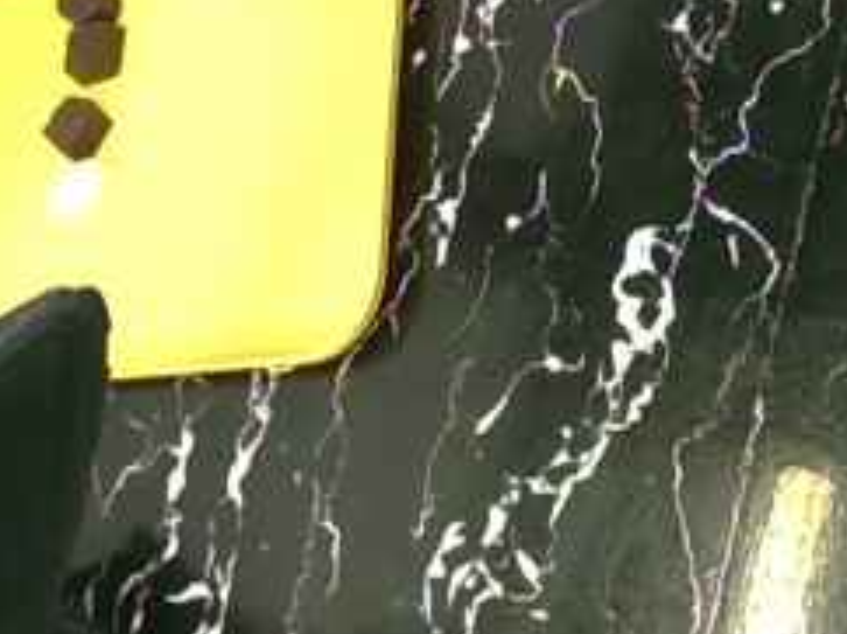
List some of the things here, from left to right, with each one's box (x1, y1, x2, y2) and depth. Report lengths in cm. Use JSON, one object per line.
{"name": "brown chocolate piece", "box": [46, 98, 112, 161], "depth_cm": 65.1}
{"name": "brown chocolate piece", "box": [66, 25, 126, 88], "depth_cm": 66.5}

